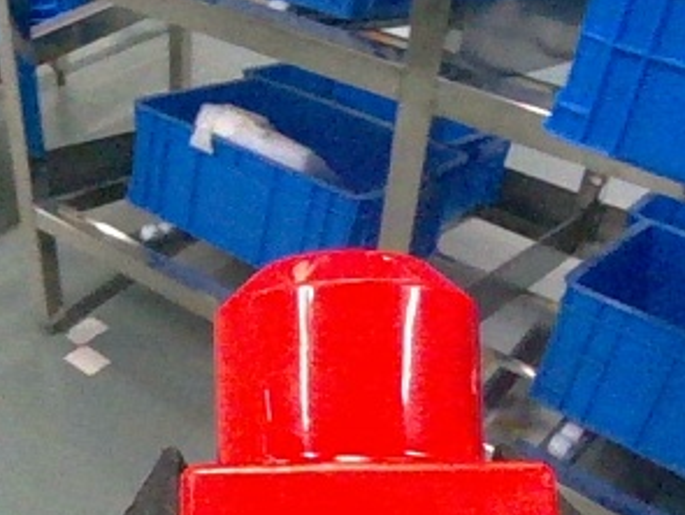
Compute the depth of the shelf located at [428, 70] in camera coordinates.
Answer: Approx. 0.930 m
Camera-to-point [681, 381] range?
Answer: Approx. 1.084 m
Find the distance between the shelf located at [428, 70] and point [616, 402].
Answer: Approx. 0.471 m
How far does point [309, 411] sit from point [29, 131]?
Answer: Approx. 1.407 m
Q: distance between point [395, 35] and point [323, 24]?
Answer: Approx. 0.191 m
